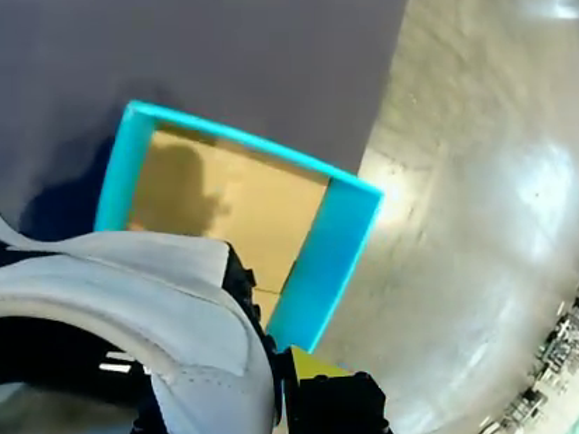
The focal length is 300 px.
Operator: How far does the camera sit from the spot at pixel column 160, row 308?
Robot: 7.5 cm from the camera.
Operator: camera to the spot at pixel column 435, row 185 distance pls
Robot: 160.1 cm or so.
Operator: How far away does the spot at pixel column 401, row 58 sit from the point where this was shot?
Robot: The spot at pixel column 401, row 58 sits about 130.5 cm away.
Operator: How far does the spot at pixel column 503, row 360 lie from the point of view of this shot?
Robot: I'd say 308.9 cm.
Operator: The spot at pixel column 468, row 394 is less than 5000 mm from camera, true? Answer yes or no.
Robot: yes
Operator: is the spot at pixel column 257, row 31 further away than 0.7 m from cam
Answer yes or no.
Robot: no
